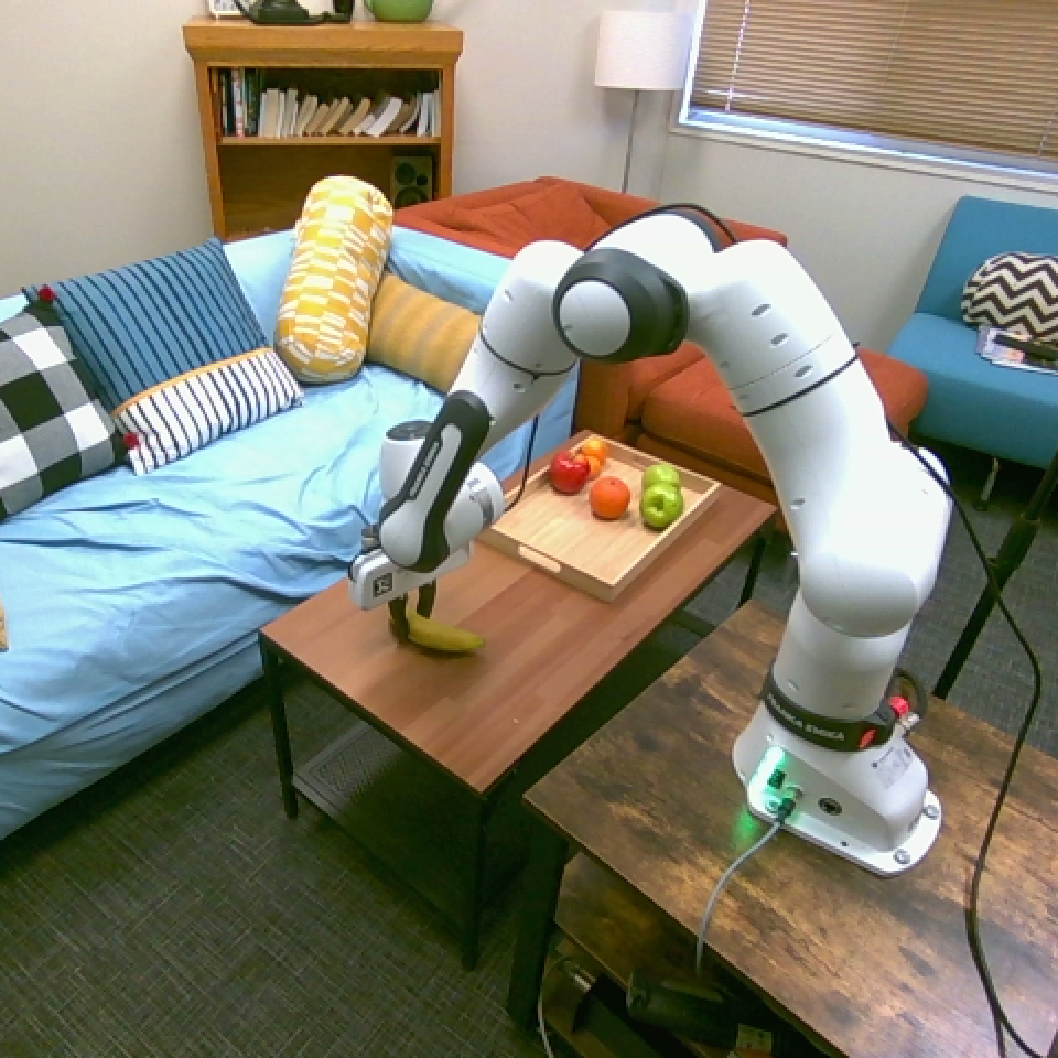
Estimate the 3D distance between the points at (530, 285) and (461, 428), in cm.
17.1
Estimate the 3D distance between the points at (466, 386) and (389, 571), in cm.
34.9
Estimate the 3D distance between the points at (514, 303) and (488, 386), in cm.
9.5
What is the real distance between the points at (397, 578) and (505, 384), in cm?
38.8
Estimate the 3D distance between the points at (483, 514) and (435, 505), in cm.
10.0
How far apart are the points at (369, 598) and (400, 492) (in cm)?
16.5
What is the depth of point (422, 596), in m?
1.301
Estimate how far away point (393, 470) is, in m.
1.132
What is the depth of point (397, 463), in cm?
112.5
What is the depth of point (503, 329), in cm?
92.3
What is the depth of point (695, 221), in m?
0.842
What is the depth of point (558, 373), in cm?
94.7
